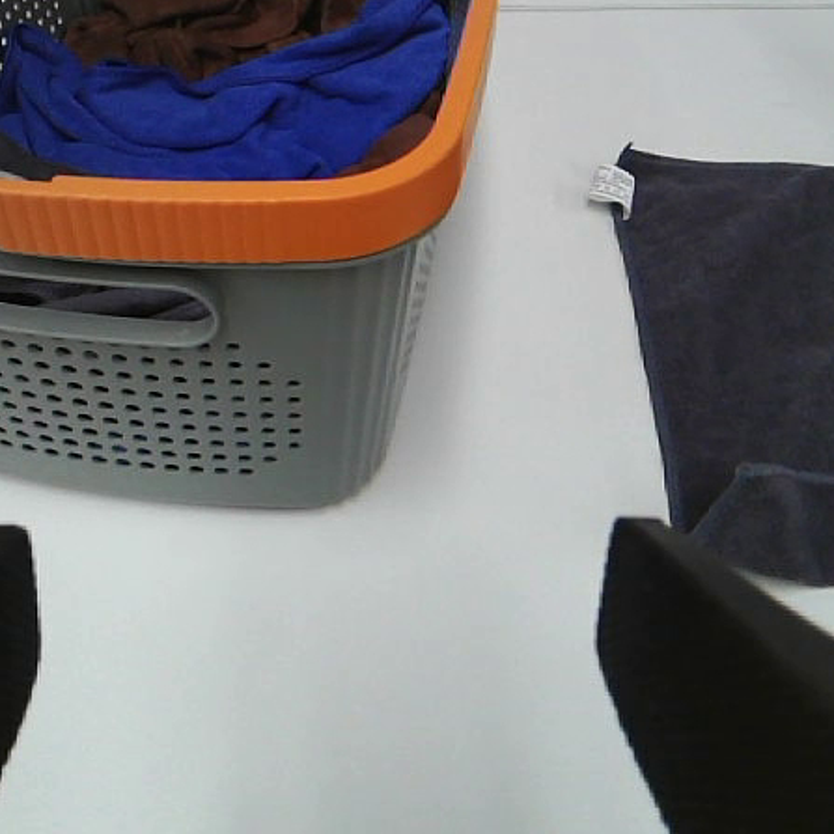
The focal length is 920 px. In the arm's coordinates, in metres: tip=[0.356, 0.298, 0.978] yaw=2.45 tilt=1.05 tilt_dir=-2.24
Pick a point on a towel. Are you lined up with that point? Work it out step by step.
Towel: at (778, 377)
Going straight down, the gripper lands: below the image
Gap right in the image: about 0.227 m
Gap up in the image: about 0.226 m
Image right, in the arm's axes = (cos(yaw), sin(yaw)) = (cos(2.45), sin(2.45)) = (-0.770, 0.638)
Image up, in the arm's axes = (-sin(yaw), cos(yaw)) = (-0.638, -0.770)
Move = gap right * image right + gap up * image up = 0.227 * (-0.770, 0.638) + 0.226 * (-0.638, -0.770) = (-0.319, -0.029) m
Goal = tip + move = (0.356, 0.298) + (-0.319, -0.029) = (0.037, 0.269) m
Distance to move = sqrt((-0.319)^2 + (-0.029)^2) = 0.320 m
Lined up (within 0.02 m)? 0.320 >= 0.02, so no
